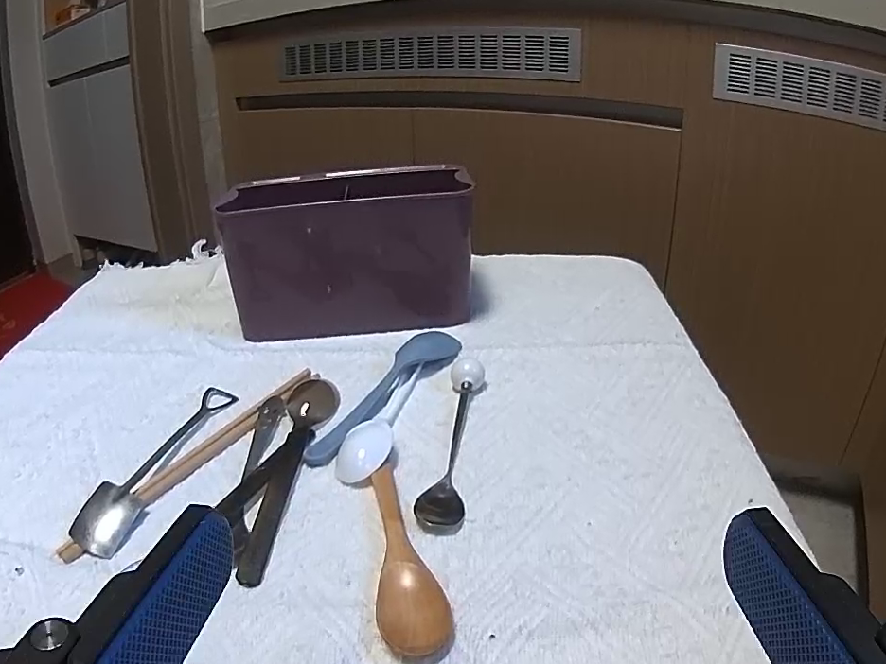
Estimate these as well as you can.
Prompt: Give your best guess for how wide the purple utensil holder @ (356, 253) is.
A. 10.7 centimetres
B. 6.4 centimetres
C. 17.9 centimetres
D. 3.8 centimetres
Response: C.

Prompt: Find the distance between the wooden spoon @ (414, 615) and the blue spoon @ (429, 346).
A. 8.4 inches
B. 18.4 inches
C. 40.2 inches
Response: A.

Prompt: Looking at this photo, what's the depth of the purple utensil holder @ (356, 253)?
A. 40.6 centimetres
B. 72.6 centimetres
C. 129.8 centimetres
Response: A.

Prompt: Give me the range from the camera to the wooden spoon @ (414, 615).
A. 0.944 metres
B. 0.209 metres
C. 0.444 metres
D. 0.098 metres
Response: B.

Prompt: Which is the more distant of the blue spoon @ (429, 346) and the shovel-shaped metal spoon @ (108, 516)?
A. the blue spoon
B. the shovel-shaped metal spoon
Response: A.

